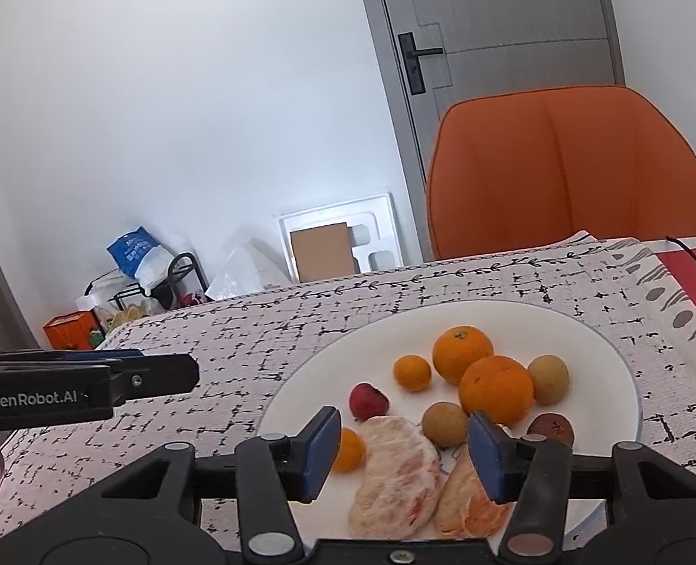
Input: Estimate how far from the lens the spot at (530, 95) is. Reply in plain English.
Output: Roughly 2.2 feet from the viewpoint.
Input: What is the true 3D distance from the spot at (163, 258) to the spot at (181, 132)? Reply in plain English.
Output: The distance is about 1.9 feet.
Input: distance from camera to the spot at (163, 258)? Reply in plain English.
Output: That's 6.2 feet.
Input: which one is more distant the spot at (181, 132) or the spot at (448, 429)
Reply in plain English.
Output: The spot at (181, 132) sits farther back.
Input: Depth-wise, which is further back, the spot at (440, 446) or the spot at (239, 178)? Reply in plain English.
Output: The spot at (239, 178) is deeper.
